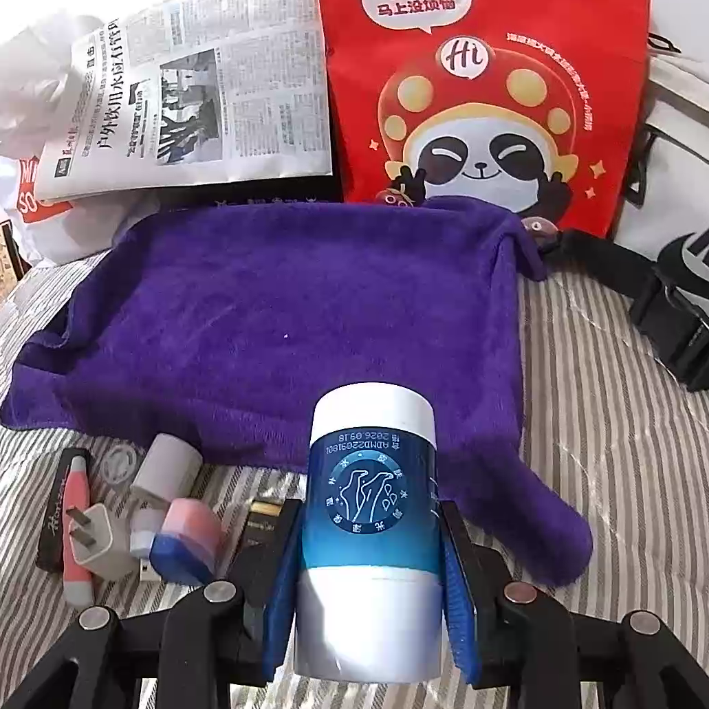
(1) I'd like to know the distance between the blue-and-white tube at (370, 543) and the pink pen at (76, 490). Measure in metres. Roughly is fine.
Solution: Close to 0.19 metres.
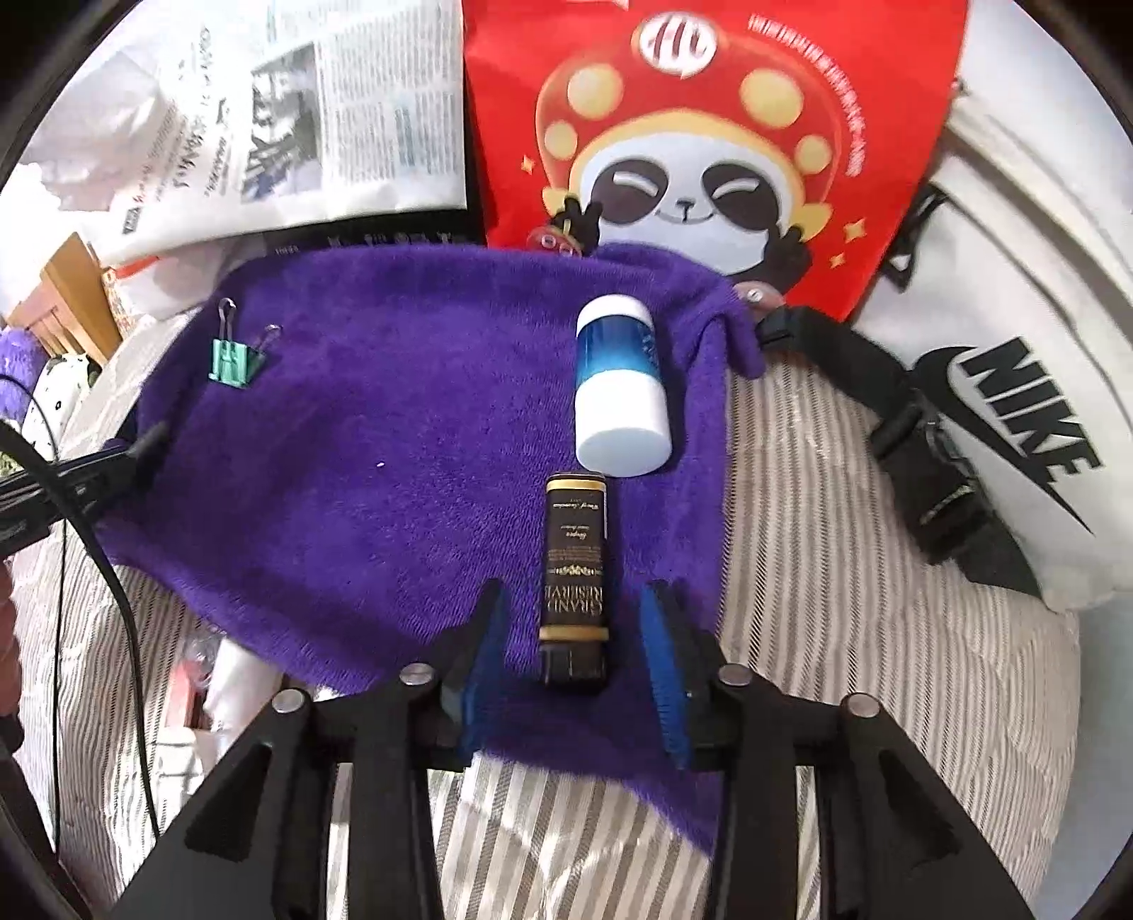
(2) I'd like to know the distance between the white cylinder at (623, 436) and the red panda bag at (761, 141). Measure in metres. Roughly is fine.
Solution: Close to 0.15 metres.
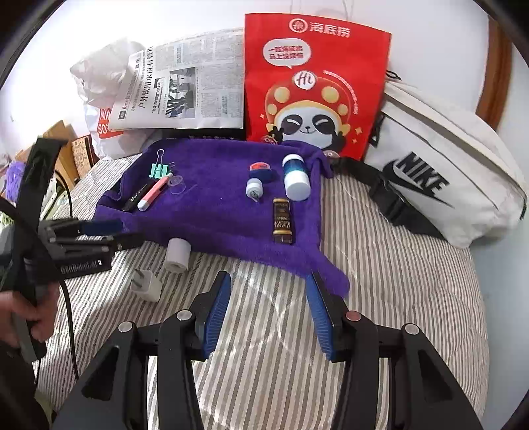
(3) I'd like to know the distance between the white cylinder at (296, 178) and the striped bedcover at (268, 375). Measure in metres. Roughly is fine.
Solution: Close to 0.24 metres.
